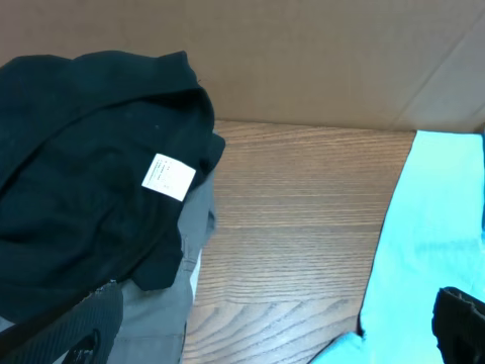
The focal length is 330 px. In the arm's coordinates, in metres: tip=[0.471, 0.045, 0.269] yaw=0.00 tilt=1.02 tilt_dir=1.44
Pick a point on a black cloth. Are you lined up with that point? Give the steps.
Black cloth: at (67, 122)
Spot straight below the gripper: (221, 358)
Error right in the picture ≈ -0.142 m
Error up in the picture ≈ 0.149 m
Picture right, in the arm's axes = (cos(yaw), sin(yaw)) = (cos(0.00), sin(0.00)) = (1.000, 0.000)
Picture up, in the arm's axes = (-sin(yaw), cos(yaw)) = (0.000, 1.000)
Move = error right × picture right + error up × picture up = -0.142 × (1.000, 0.000) + 0.149 × (0.000, 1.000) = (-0.142, 0.149) m
Target = tip + move = (0.471, 0.045) + (-0.142, 0.149) = (0.329, 0.194) m
Distance to move = √((-0.142)² + 0.149²) = 0.206 m
Lined up (within 0.02 m)? 0.206 ≥ 0.02, so no
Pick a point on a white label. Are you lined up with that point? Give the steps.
White label: at (170, 175)
Spot straight below the gripper: (221, 358)
Error right in the picture ≈ -0.056 m
Error up in the picture ≈ 0.106 m
Picture right, in the arm's axes = (cos(yaw), sin(yaw)) = (cos(0.00), sin(0.00)) = (1.000, 0.000)
Picture up, in the arm's axes = (-sin(yaw), cos(yaw)) = (0.000, 1.000)
Move = error right × picture right + error up × picture up = -0.056 × (1.000, 0.000) + 0.106 × (0.000, 1.000) = (-0.056, 0.106) m
Target = tip + move = (0.471, 0.045) + (-0.056, 0.106) = (0.415, 0.151) m
Distance to move = √((-0.056)² + 0.106²) = 0.120 m
Lined up (within 0.02 m)? 0.120 ≥ 0.02, so no
